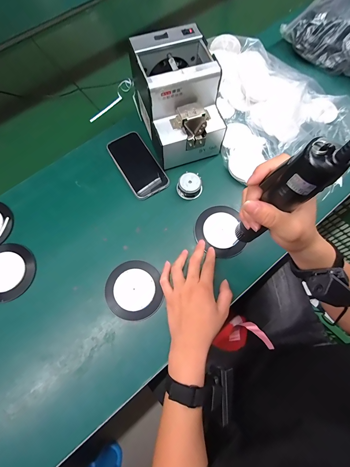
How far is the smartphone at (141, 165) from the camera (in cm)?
48.2
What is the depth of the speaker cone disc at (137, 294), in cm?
41.0
